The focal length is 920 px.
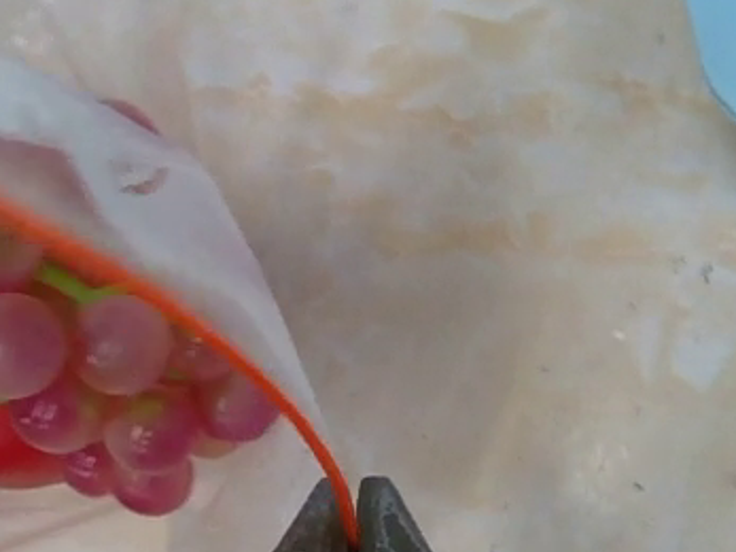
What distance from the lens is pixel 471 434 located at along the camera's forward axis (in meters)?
0.232

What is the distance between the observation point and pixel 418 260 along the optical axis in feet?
0.807

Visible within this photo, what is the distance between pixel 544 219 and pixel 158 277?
0.344ft

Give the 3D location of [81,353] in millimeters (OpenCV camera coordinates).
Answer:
(-57, 16, 183)

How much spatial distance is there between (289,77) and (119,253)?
0.353 ft

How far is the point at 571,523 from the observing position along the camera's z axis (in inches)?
8.63

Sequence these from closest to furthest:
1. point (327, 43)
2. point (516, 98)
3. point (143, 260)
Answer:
point (143, 260) < point (516, 98) < point (327, 43)

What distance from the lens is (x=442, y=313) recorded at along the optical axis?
241 mm

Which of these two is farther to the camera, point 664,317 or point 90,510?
point 90,510

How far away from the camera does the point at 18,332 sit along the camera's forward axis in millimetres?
178

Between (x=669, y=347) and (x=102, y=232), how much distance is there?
0.438 ft

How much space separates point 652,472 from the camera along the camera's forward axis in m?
0.216

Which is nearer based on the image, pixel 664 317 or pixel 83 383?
pixel 83 383

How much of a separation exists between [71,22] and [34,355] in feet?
0.512

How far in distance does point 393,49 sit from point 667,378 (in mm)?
116

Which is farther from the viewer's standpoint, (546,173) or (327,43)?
(327,43)

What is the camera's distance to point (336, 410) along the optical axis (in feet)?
0.802

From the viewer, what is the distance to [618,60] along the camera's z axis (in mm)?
240

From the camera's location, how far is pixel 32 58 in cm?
30.1

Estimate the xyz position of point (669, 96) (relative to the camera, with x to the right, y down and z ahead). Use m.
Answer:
(0.076, -0.044, 0.234)

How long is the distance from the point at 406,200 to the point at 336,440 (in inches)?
2.64

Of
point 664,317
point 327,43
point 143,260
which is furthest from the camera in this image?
point 327,43

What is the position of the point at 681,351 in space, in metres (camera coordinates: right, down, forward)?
(0.076, 0.018, 0.220)
